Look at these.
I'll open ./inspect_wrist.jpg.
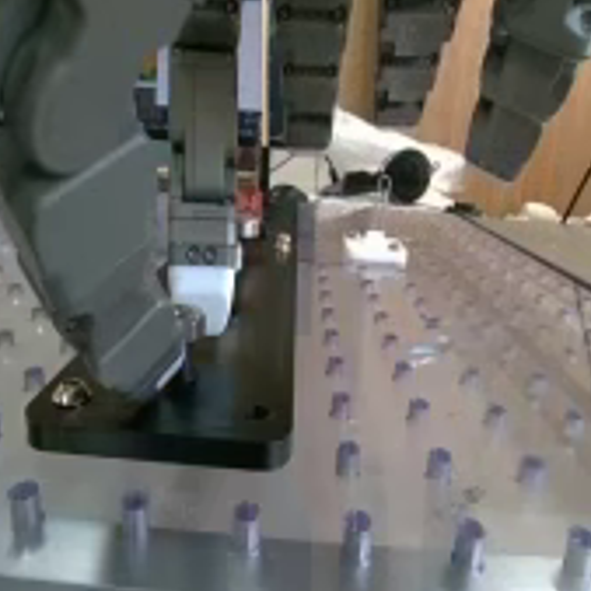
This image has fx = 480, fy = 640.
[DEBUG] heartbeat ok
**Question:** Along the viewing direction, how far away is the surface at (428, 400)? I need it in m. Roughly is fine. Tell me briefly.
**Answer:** Maybe 0.16 m.

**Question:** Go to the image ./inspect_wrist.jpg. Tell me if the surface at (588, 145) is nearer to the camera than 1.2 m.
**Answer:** No

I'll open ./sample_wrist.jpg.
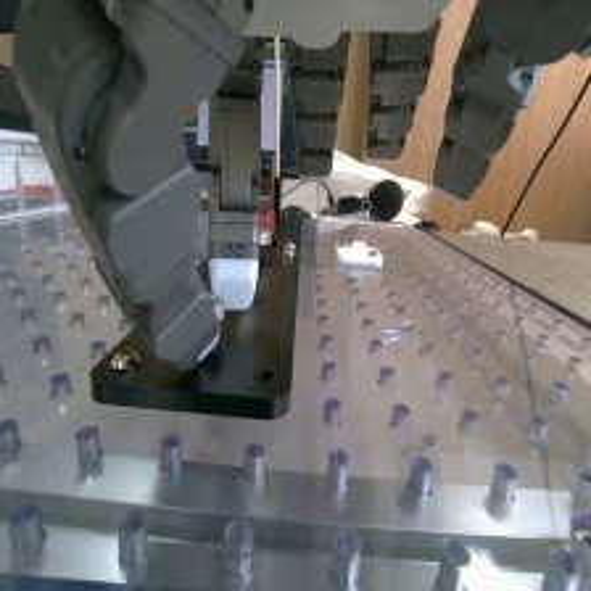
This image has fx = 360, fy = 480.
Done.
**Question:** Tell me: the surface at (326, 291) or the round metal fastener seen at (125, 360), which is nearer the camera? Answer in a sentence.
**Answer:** It's the round metal fastener seen at (125, 360).

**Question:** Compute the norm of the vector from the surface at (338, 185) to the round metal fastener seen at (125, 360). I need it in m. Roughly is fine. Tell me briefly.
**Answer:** ~1.16 m

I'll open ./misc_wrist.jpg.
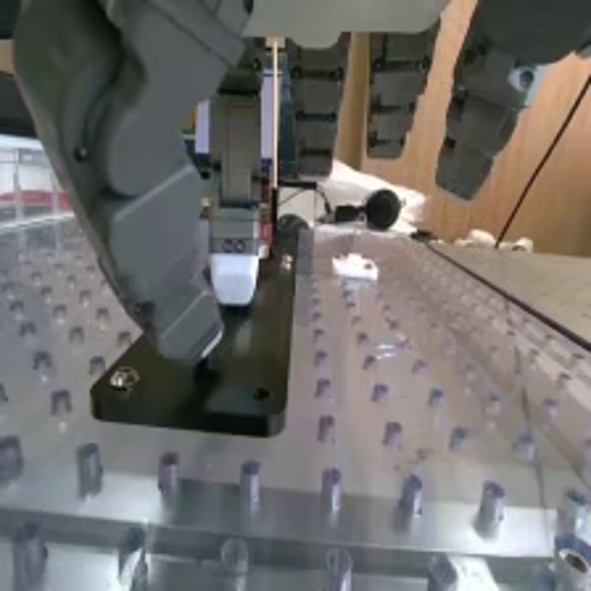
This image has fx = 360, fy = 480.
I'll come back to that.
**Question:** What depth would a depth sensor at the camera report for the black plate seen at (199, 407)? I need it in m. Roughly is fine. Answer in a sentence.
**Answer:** I'd estimate 0.12 m.

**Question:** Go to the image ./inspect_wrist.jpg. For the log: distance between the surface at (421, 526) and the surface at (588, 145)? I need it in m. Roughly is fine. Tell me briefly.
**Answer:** About 3.29 m.

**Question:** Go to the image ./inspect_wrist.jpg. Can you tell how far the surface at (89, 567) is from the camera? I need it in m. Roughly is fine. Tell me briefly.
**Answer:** 0.09 m.

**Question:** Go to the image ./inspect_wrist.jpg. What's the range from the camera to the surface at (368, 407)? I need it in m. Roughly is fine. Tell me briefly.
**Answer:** Approximately 0.15 m.

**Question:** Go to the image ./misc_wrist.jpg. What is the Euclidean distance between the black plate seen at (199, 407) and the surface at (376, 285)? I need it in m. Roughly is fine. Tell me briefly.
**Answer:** roughly 0.21 m

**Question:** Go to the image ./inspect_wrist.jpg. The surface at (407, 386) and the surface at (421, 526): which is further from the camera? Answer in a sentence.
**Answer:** The surface at (407, 386) is further.

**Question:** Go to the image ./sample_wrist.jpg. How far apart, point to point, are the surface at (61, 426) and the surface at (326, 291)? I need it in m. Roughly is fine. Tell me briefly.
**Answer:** Somewhere around 0.16 m.

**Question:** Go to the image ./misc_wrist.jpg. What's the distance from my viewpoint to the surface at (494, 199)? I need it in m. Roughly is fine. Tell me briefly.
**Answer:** Estimated at 2.84 m.

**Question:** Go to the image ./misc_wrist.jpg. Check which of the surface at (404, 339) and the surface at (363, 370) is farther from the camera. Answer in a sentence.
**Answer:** It would be the surface at (404, 339).

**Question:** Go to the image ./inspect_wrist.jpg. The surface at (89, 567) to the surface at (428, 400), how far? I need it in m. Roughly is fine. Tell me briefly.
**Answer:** Around 0.11 m, point to point.

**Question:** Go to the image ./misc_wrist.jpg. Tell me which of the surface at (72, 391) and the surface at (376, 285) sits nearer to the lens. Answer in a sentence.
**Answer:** The surface at (72, 391) is the nearer one.

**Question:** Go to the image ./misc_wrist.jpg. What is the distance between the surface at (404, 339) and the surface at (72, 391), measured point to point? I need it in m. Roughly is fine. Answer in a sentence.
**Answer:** They're about 0.17 m apart.

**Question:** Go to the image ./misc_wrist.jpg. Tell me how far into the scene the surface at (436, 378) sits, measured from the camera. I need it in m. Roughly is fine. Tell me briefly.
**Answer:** 0.17 m or so.

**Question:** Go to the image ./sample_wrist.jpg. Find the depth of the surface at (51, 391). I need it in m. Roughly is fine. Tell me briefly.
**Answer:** Estimated at 0.13 m.

